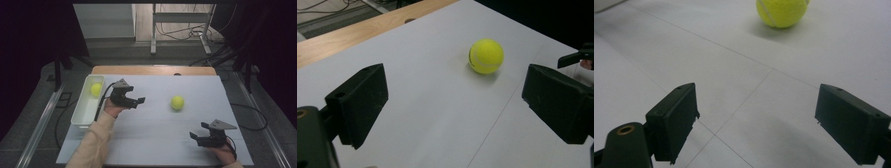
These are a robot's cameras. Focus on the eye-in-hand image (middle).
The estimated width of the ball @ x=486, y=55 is 6.3 centimetres.
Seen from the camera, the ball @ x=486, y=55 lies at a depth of 26.7 centimetres.
